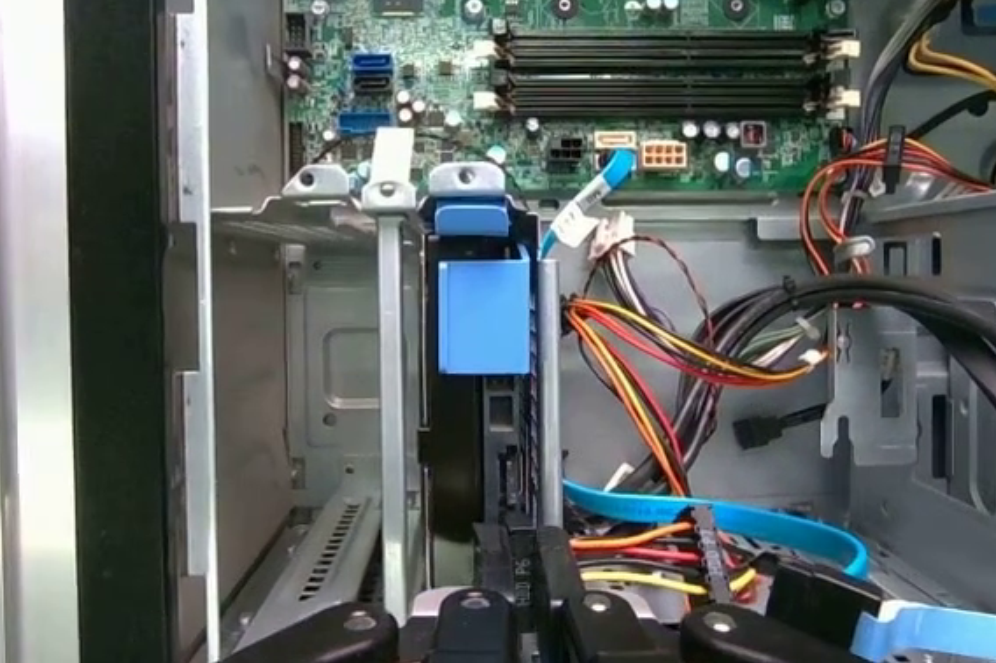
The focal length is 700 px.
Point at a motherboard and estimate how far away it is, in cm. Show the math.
Location: (532, 13)
Edge pixels: (286, 25), (846, 25)
Size in pixels = 846 - 286 = 560 px
True size ≈ 24.3 cm
Depth = focal length × true size / size in pixels = 700 × 24.3 / 560 = 30.4 cm
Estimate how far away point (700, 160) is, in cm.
30.1
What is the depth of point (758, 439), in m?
0.317
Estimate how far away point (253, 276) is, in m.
0.262
